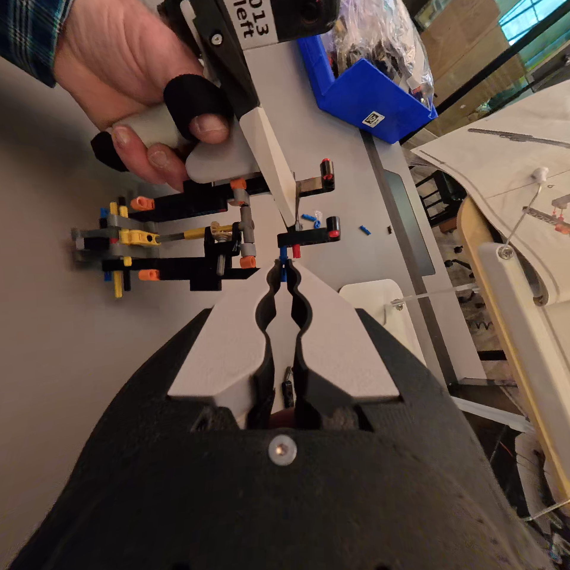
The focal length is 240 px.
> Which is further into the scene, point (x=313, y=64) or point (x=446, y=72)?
point (x=446, y=72)
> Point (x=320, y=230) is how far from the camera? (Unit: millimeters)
approximately 142 mm
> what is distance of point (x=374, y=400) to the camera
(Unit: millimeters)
approximately 63 mm
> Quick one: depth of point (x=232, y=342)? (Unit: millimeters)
approximately 79 mm
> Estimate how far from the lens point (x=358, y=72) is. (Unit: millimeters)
approximately 388 mm
